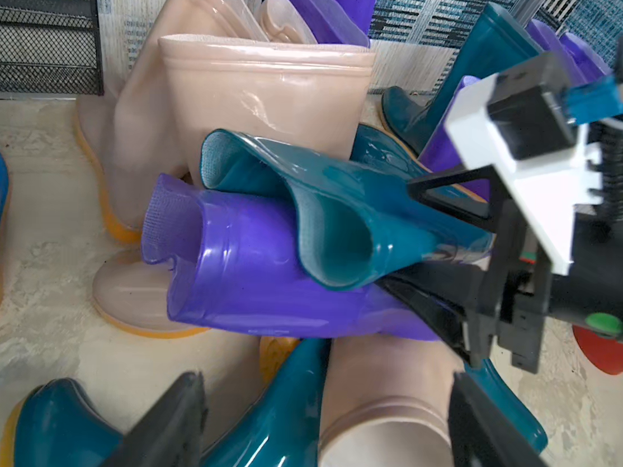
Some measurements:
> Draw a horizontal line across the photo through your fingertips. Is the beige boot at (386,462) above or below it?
below
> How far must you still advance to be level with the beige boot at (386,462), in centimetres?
~11.0 centimeters
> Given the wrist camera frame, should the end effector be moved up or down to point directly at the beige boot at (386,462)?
down
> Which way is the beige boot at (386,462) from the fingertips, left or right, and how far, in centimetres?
right by 4.6 centimeters
